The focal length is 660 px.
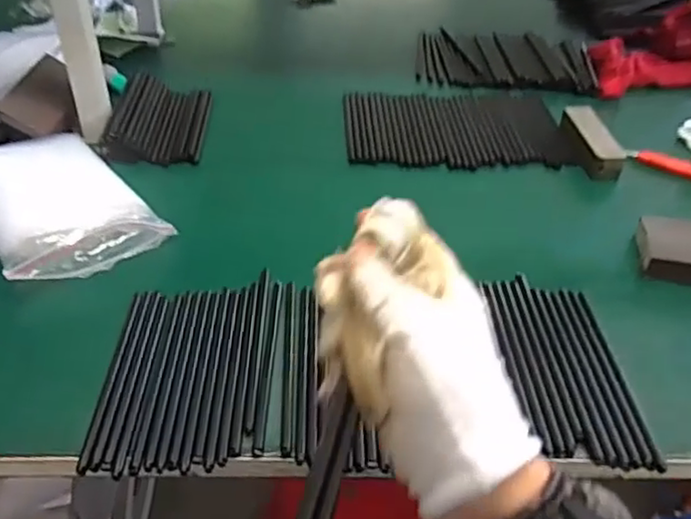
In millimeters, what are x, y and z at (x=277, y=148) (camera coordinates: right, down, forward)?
(-82, -133, 789)

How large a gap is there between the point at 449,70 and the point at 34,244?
665 mm

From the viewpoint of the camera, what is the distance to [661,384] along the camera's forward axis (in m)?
0.565

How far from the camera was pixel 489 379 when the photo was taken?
11.17 inches

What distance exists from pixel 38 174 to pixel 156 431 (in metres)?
0.359

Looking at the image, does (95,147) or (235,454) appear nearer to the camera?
(235,454)

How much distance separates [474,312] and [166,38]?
0.951 m

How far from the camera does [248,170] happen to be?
2.462 ft

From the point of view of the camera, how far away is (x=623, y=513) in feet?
0.883

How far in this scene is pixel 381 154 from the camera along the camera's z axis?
0.771 meters

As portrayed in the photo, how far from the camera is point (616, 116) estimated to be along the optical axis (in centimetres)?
93.4

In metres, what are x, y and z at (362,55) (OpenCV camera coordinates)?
(0.027, -0.334, 1.079)

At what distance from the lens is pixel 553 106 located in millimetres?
908

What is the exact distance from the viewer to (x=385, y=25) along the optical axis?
1.209 m

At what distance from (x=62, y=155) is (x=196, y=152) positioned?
149 millimetres

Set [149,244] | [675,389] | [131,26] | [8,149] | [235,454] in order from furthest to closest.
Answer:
[131,26]
[8,149]
[149,244]
[675,389]
[235,454]

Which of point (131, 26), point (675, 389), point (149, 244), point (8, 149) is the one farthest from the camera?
point (131, 26)

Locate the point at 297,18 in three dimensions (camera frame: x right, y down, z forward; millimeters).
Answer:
(-87, -434, 1186)

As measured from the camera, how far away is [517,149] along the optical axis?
0.802 m

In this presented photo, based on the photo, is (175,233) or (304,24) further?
(304,24)

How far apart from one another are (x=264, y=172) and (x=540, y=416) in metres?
0.415

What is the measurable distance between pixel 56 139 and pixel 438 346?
62.0 cm
